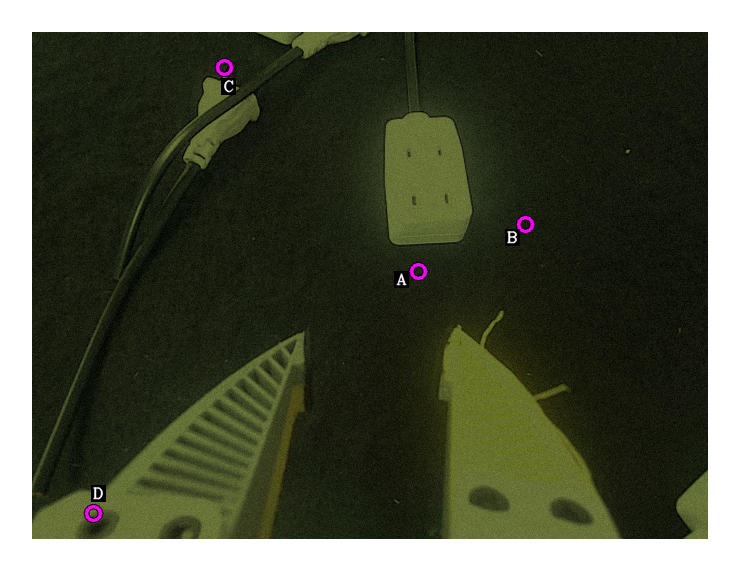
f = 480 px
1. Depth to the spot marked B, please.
about 7.7 inches
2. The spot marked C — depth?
about 8.9 inches
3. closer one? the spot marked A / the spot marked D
the spot marked D
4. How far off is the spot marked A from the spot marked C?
about 5.3 inches
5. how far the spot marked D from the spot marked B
about 6.8 inches
